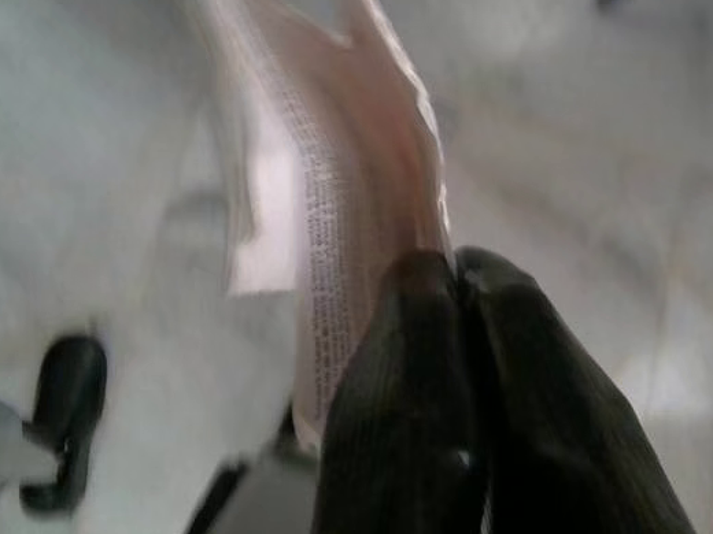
<question>How much extra depth does point (133, 438) have over point (37, 473)?</question>
<answer>9.2 centimeters</answer>
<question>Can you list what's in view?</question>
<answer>Dark gripper fingers, a printed pale pink sheet, a black shoe, a pale floor</answer>
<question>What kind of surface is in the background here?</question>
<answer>A pale, shiny floor</answer>
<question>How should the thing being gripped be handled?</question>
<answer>Hold it gently, because it looks thin and could crumple or tear.</answer>
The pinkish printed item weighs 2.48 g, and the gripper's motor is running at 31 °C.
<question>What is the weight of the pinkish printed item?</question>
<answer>It weighs 2.48 g.</answer>
<question>From this vantage point, how far off is the thin pale pink wrapper seen at (322, 177)?</question>
<answer>13.0 centimeters</answer>
